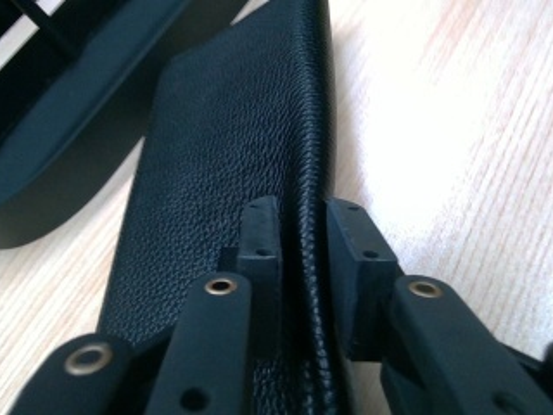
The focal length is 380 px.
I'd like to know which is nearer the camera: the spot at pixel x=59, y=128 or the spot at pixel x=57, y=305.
spot at pixel x=57, y=305

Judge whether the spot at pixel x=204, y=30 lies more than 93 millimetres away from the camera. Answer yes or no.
yes

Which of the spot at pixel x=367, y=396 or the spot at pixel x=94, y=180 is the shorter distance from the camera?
spot at pixel x=367, y=396

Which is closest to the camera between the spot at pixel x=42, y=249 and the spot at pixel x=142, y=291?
spot at pixel x=142, y=291

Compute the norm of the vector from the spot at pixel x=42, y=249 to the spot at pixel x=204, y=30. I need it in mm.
154

